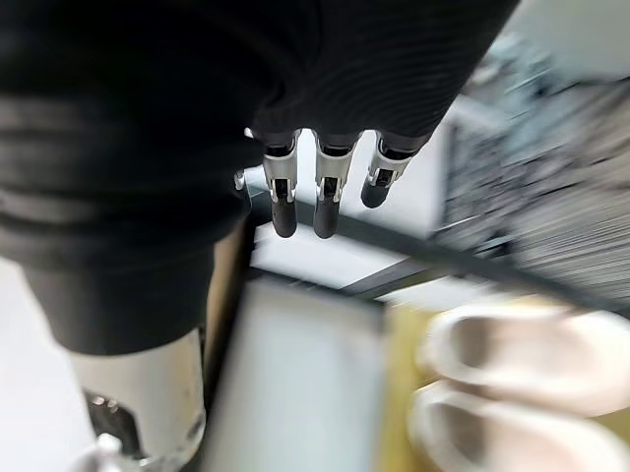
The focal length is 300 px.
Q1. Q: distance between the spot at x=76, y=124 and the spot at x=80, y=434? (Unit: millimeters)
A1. roughly 549 mm

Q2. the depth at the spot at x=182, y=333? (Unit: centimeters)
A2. Looks like 6.2 cm.

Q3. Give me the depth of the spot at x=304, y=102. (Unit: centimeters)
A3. That's 6.6 cm.

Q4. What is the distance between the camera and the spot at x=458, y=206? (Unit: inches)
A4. Roughly 43.8 in from the viewpoint.

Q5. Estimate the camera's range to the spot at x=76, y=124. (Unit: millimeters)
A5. Approximately 39 mm.

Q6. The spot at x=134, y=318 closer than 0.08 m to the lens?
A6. yep

